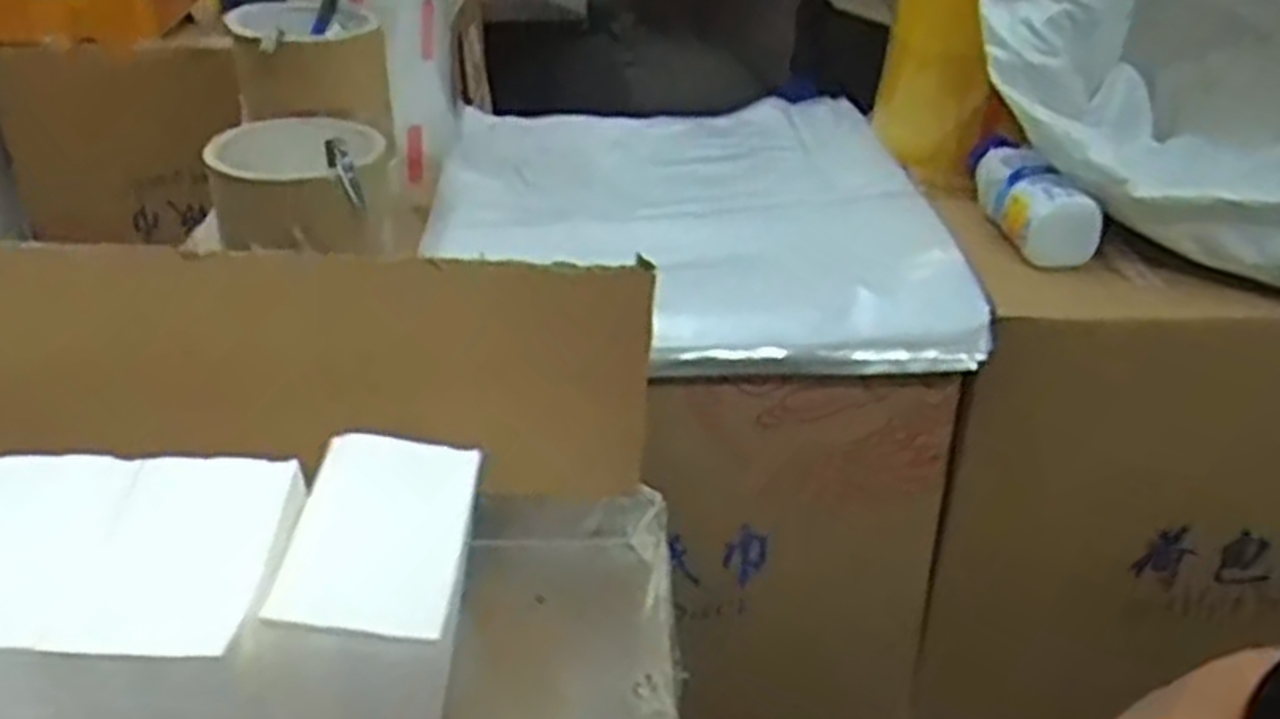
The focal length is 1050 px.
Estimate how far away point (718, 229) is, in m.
0.723
